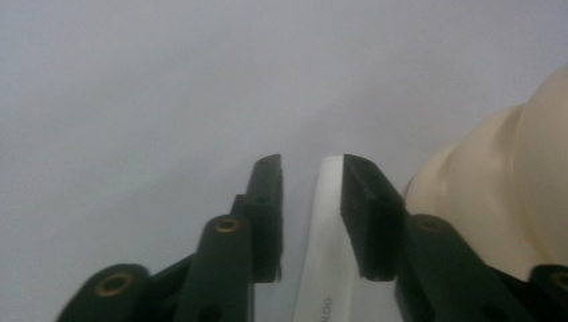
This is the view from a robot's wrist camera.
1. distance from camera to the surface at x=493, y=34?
Approximately 23.4 centimeters.
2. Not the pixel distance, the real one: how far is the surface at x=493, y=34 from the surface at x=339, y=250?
Approximately 23.0 centimeters.
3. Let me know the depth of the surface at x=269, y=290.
Approximately 12.7 centimeters.
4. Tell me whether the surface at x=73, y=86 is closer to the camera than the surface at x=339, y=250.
No.
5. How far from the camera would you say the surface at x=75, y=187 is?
Approximately 13.2 centimeters.
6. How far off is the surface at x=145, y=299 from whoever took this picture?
Approximately 5.3 centimeters.
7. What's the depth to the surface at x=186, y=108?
Approximately 15.8 centimeters.
